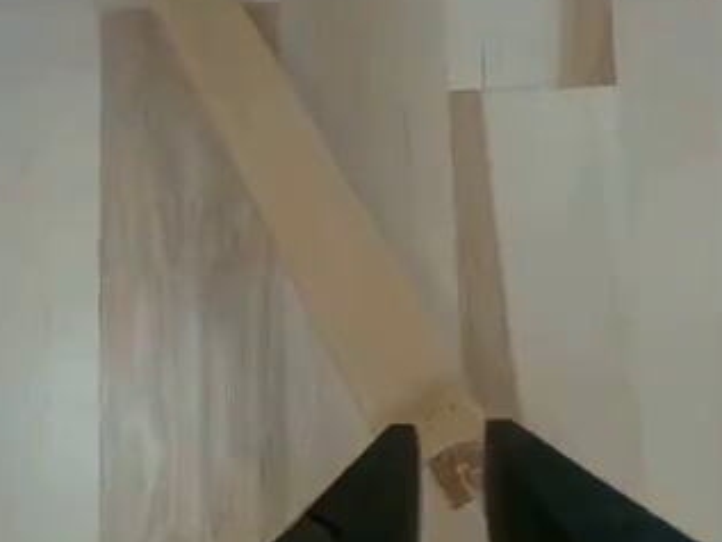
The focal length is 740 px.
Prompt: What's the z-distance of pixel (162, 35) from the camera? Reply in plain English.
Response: The distance between the lens and pixel (162, 35) is 20.1 centimetres.

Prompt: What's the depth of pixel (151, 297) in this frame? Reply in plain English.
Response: Pixel (151, 297) lies at roughly 18.7 centimetres from the camera.

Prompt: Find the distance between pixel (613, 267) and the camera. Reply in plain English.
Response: Relative to the camera, pixel (613, 267) sits at a depth of 18.5 centimetres.

